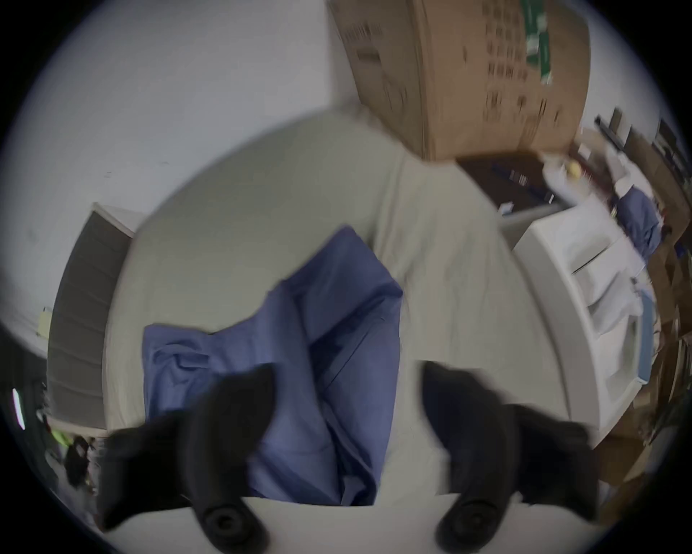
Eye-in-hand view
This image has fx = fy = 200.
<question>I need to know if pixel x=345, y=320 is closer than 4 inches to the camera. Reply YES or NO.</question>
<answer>NO.</answer>
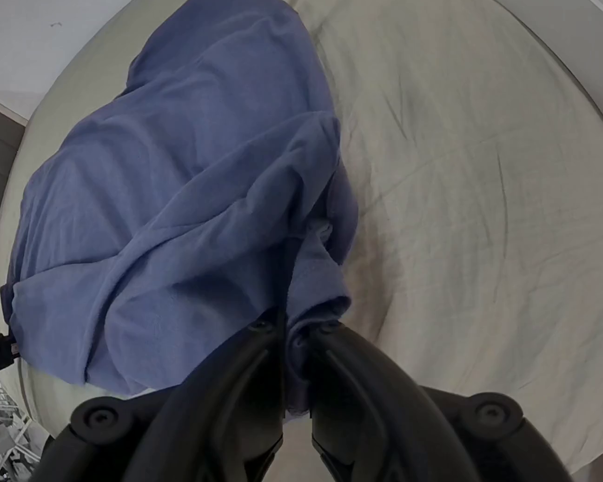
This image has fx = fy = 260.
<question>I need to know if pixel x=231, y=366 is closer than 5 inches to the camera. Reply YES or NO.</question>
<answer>YES.</answer>
